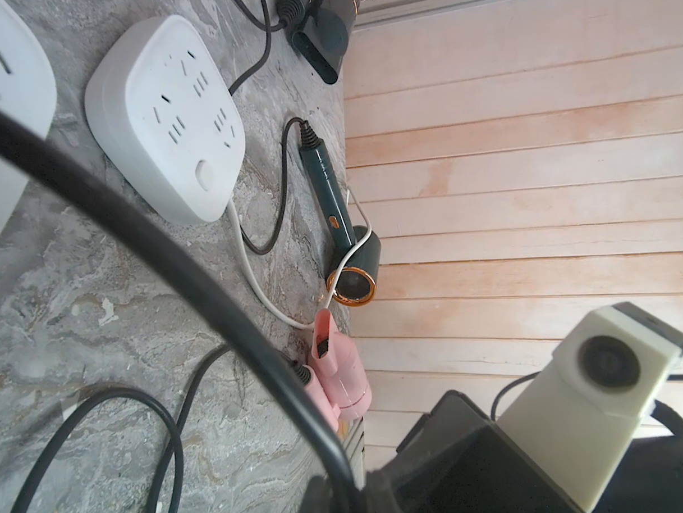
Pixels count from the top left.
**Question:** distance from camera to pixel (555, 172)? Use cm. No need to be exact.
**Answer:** 66 cm

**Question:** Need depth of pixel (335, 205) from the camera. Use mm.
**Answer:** 516 mm

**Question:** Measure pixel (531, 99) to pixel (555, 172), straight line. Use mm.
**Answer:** 128 mm

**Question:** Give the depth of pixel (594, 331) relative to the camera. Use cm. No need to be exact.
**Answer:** 15 cm

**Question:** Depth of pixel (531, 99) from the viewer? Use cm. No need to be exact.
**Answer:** 67 cm

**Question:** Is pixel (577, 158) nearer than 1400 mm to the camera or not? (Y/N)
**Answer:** Y

